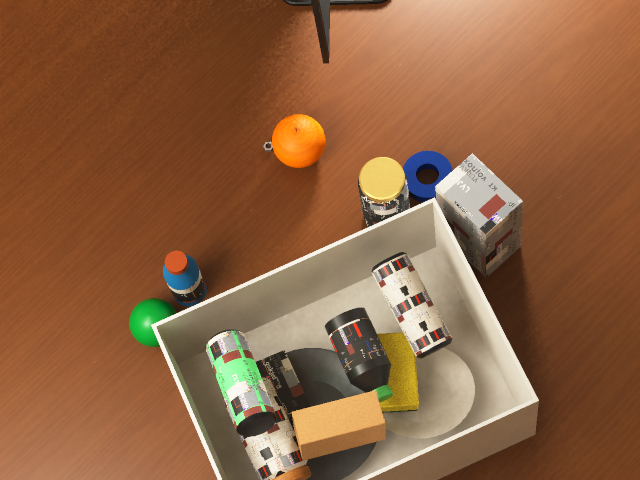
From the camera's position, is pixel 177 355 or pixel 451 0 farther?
pixel 451 0

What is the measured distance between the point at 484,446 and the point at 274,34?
0.701 metres

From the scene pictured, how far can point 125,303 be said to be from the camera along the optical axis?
2.448 meters

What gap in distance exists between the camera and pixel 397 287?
7.475ft

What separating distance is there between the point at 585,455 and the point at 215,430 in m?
0.493

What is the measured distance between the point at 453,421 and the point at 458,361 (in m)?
0.089

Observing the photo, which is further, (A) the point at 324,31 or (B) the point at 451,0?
(B) the point at 451,0

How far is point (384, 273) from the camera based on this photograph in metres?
2.284

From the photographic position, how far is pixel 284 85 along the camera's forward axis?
2544 mm

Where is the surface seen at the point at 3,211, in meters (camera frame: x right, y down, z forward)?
(-0.451, -0.041, 2.513)

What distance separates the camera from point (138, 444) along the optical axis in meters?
2.375

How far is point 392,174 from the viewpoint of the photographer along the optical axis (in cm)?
233.5

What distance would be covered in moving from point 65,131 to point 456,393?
0.690 m

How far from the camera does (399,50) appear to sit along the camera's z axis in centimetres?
254.8

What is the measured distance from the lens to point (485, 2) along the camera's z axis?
256.3 cm

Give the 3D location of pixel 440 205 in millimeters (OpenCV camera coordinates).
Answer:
(159, -46, 2334)
